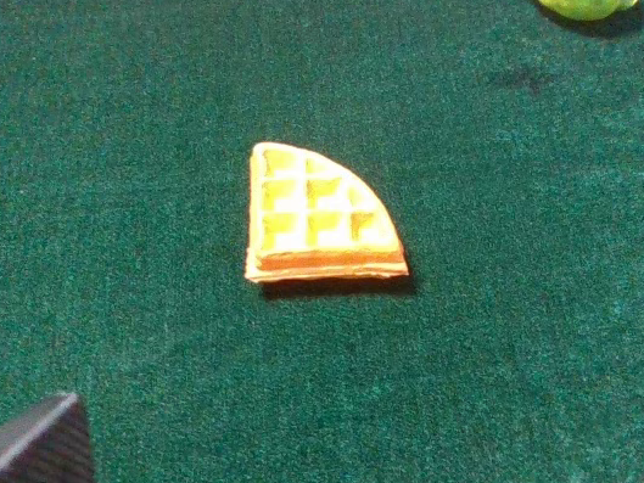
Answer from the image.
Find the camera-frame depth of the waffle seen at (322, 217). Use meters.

0.396 meters.

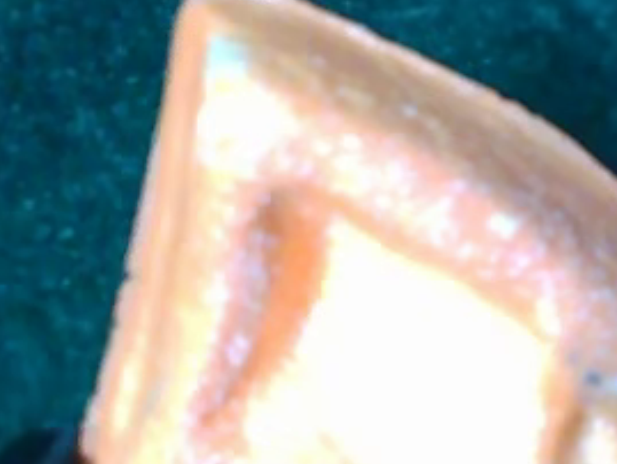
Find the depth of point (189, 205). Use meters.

0.093 meters.

